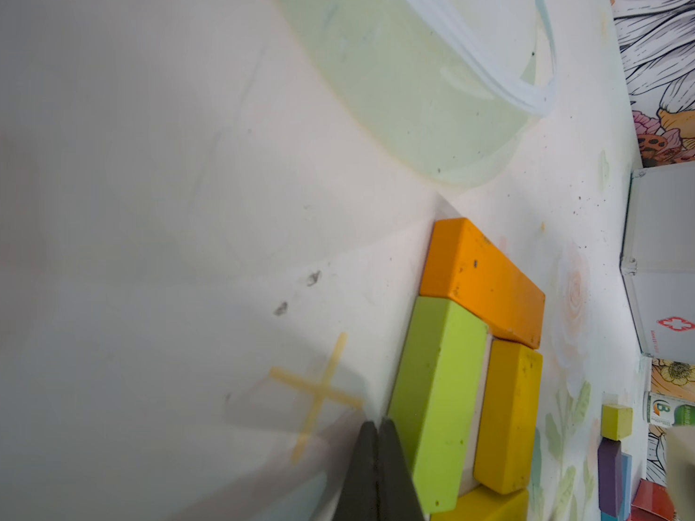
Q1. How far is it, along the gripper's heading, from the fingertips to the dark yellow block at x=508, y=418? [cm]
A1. 3.3 centimeters.

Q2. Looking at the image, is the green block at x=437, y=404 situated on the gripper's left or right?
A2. Right.

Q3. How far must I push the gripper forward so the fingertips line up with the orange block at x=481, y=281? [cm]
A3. 4.0 centimeters.

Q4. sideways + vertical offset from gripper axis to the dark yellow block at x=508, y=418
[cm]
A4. Right: 5.6 centimeters, then down: 3.2 centimeters.

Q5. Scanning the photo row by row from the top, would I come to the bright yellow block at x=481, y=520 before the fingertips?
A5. No.

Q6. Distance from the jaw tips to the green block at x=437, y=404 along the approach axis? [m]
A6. 0.007 meters.

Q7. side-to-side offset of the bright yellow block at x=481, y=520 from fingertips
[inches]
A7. Right: 1.5 inches.

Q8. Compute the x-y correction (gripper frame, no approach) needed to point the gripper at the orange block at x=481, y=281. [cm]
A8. Right: 3.8 centimeters, then up: 2.9 centimeters.

